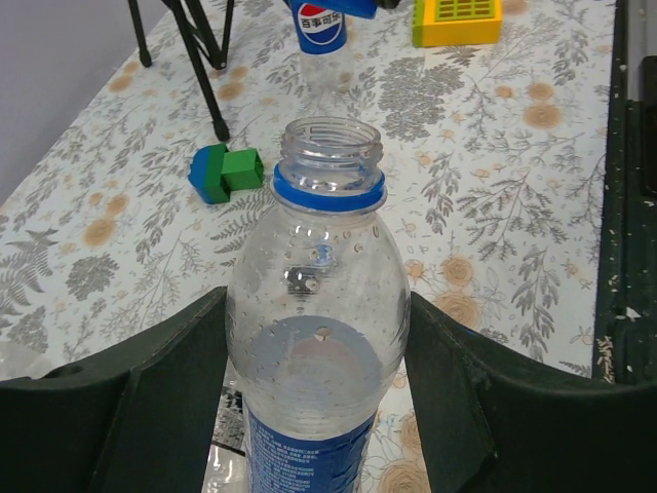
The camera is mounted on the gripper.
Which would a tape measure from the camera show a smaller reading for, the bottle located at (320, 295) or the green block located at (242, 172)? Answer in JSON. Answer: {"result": "the bottle"}
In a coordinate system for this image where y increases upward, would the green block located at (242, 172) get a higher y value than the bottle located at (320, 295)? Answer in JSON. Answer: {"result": "yes"}
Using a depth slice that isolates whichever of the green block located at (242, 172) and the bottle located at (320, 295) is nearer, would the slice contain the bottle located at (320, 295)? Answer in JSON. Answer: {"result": "yes"}
